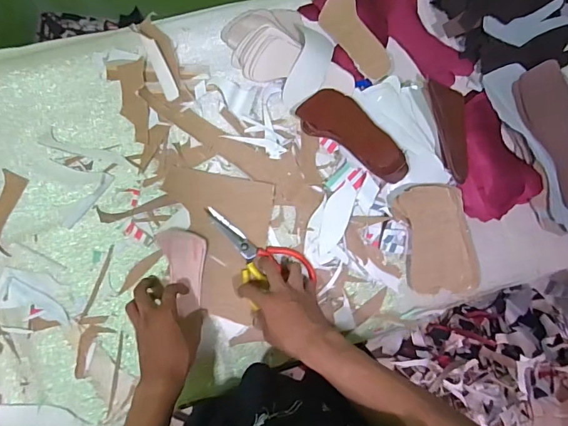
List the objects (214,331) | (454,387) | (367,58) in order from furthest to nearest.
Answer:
(454,387) → (367,58) → (214,331)

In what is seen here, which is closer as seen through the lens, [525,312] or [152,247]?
[152,247]

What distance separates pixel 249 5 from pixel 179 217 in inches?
15.15

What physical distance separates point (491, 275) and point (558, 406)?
45.47 inches

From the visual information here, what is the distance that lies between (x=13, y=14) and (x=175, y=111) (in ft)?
3.47

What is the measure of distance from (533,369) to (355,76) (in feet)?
4.26

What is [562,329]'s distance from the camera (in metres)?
1.44

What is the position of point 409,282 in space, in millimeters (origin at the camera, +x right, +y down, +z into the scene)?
(206, 115, 661)

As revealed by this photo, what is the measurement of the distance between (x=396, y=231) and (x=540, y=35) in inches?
16.14

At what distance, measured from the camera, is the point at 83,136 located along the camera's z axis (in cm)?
64.3

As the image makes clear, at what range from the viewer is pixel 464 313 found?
4.680 ft

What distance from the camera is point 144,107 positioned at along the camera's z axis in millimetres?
652

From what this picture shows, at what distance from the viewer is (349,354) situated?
48.7cm

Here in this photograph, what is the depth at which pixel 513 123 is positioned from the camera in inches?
27.28

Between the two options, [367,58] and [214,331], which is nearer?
[214,331]

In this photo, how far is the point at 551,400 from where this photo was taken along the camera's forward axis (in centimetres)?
145.3

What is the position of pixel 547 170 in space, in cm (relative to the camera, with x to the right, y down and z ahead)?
(44.3, -7.1, 67.8)

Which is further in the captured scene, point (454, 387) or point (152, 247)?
point (454, 387)

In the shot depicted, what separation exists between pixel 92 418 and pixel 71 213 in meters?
0.31

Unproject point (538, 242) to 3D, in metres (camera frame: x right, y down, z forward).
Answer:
(0.442, 0.052, 0.699)

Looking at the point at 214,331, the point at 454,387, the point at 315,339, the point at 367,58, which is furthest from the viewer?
the point at 454,387

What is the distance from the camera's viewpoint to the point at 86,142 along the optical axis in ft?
2.11

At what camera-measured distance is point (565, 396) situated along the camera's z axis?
145.5 centimetres
